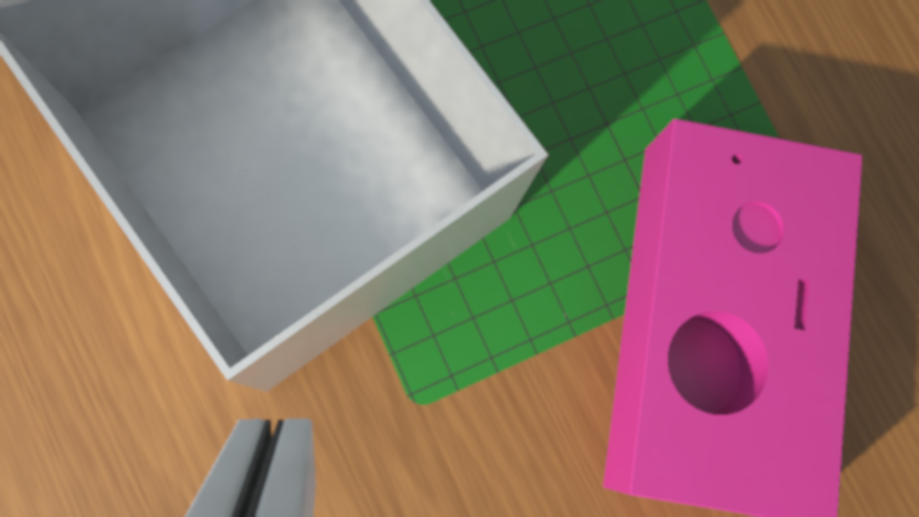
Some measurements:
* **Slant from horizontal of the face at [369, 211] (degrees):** 0°
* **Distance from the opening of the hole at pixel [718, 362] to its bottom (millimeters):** 31 millimeters
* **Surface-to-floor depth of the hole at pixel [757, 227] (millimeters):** 4 millimeters
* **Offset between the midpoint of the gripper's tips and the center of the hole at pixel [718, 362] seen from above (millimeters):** 173 millimeters
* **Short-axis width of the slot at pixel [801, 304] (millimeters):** 5 millimeters
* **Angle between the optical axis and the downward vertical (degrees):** 12°
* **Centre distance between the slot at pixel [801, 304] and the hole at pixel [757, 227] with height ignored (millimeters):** 42 millimeters
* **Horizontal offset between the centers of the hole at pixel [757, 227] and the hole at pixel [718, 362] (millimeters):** 69 millimeters
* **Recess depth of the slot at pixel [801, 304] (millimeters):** 6 millimeters
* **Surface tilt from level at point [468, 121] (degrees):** 90°
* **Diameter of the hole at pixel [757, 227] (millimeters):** 26 millimeters
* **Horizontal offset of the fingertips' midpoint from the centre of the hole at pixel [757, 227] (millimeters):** 216 millimeters
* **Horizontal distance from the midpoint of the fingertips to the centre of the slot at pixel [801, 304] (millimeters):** 221 millimeters
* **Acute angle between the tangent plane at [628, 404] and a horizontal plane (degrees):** 90°
